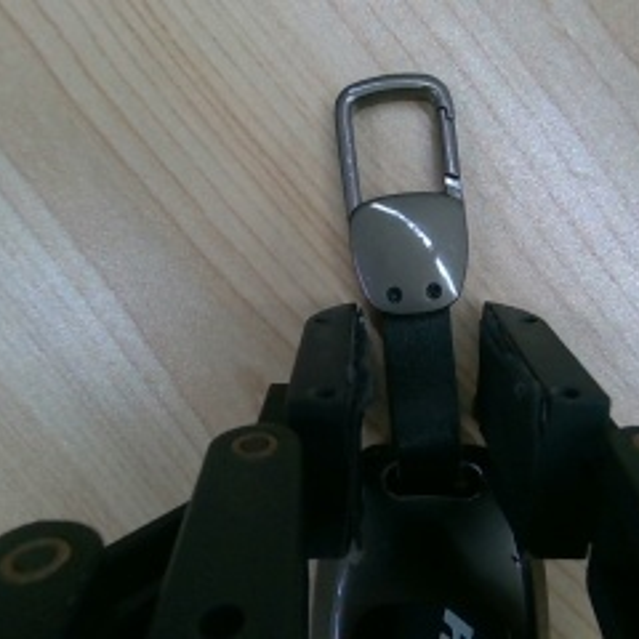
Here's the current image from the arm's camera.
What's the grey carabiner clip's width (millimetres)? A rough figure will do. Digits only.
20
Report the point-to-point distance between the black strap at (416, 334) and the grey carabiner clip at (406, 224). Give it in millimetres. A rough figure will do. Digits only.
19
Along whichever side is longest, how long is the grey carabiner clip (millimetres)? A rough figure will do. Digits only.
42
